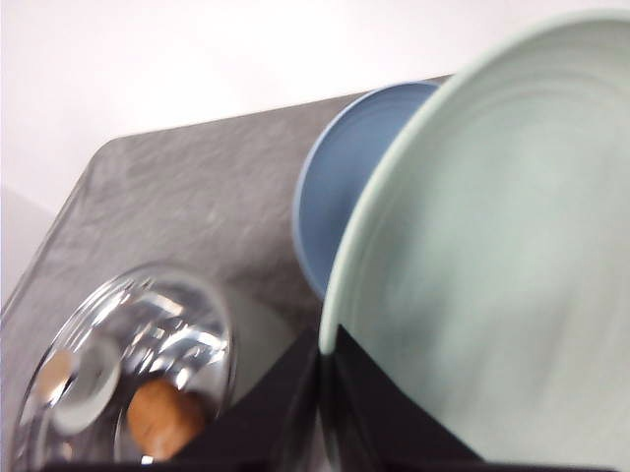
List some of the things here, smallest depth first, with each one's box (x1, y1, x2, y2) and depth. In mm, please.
blue plate: [292, 82, 438, 298]; 335 mm
orange-brown food item: [127, 379, 204, 460]; 386 mm
shiny metal pot: [13, 263, 295, 471]; 459 mm

